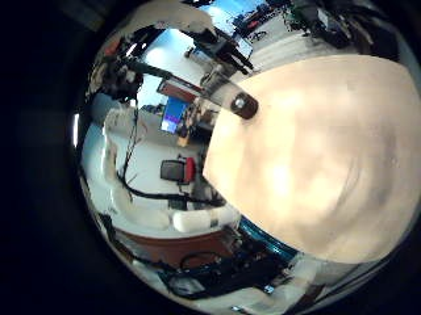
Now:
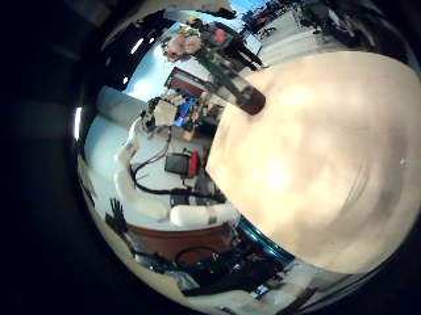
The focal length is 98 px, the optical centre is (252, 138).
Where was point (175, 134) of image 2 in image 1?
[169, 141]
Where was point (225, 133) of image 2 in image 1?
[221, 138]
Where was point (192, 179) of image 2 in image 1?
[189, 185]
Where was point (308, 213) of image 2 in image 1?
[306, 209]
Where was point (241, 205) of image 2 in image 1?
[242, 206]
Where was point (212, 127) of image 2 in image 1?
[207, 133]
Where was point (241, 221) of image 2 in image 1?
[242, 222]
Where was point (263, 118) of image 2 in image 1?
[257, 123]
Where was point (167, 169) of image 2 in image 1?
[163, 177]
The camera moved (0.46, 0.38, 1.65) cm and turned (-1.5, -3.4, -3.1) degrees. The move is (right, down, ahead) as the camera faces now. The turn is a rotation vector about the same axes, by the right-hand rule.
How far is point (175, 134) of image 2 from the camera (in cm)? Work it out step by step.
Match in image 1: (169, 141)
Lens distortion: too large to triangulate
Depth by eye ≈ 200.7 cm
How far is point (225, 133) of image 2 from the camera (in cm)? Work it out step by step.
Match in image 1: (221, 138)
Lens distortion: small
With the camera's turn undone = (221, 138) rotated by (1.5, 3.4, 3.1) degrees = (227, 134)
Parallax in x = 227 − 225 = 2 px, too small to triangulate
Depth by eye ≈ 62.0 cm
